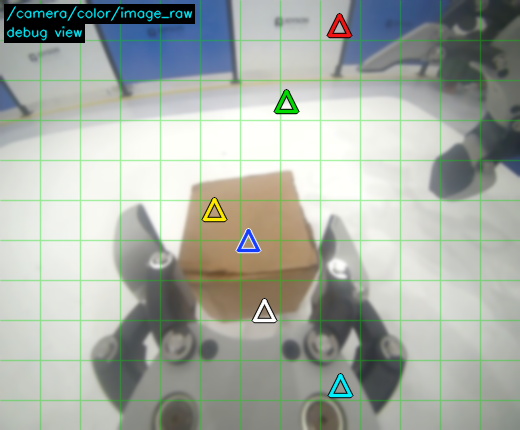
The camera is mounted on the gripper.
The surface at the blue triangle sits 0.116 m from the camera.
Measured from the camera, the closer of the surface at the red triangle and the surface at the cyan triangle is the surface at the cyan triangle.
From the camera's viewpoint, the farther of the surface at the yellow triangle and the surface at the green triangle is the surface at the green triangle.
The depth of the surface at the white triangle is 0.148 m.
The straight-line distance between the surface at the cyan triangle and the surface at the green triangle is 2.501 m.
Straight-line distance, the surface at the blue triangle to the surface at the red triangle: 3.188 m.
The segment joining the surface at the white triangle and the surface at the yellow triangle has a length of 0.086 m.
